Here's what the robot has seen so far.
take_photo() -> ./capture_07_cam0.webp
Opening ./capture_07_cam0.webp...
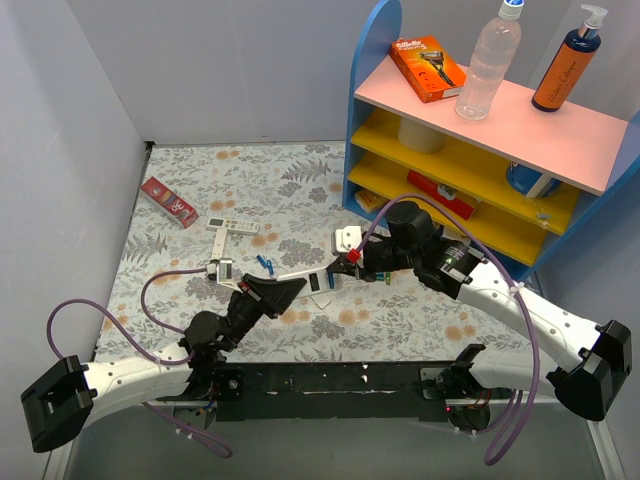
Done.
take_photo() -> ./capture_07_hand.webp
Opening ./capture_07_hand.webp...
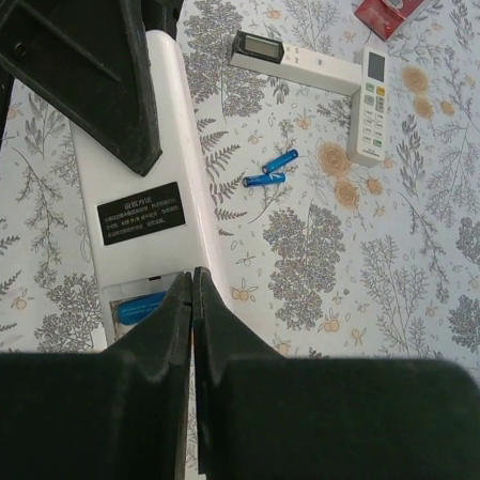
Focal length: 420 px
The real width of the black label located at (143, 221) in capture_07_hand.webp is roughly 17 mm.
